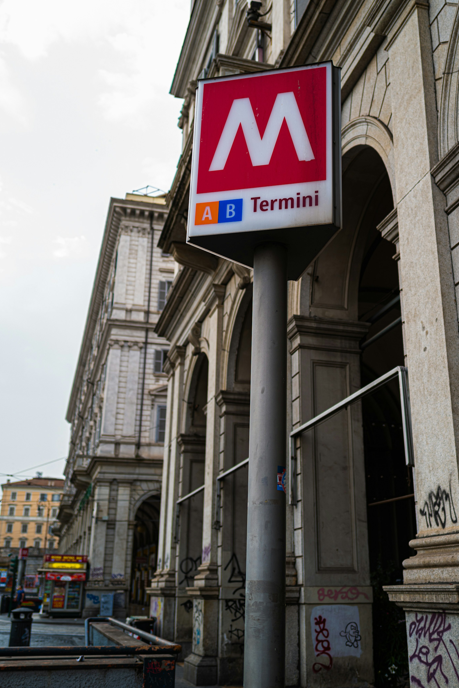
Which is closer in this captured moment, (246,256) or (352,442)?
(246,256)

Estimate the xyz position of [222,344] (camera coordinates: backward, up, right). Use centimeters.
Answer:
(-1419, 0, -12)

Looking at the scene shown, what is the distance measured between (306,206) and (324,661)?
6.56 m

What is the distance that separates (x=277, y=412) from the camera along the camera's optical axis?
10.6ft

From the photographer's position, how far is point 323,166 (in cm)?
352

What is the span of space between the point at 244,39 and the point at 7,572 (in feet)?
249

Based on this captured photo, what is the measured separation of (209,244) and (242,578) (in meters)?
10.2

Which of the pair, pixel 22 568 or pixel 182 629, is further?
pixel 22 568

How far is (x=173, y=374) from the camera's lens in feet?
65.6

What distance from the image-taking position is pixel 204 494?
14453 millimetres

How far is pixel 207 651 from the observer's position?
12.6 meters

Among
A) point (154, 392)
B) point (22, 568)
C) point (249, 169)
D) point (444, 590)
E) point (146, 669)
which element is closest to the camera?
point (249, 169)

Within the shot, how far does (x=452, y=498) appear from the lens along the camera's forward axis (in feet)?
17.5

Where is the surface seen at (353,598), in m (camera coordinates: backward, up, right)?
(-8.74, -3.03, 1.49)

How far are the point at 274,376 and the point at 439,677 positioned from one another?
3.12 m

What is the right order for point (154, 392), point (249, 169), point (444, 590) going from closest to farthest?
point (249, 169) < point (444, 590) < point (154, 392)

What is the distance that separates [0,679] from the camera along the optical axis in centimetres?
554

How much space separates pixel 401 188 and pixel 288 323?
3.40 m

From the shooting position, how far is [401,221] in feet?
21.9

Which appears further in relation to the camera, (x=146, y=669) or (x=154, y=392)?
(x=154, y=392)

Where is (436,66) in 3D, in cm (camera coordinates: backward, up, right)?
(-646, 257, 192)

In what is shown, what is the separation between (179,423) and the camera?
18.2 metres

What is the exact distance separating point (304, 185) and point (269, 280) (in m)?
0.50
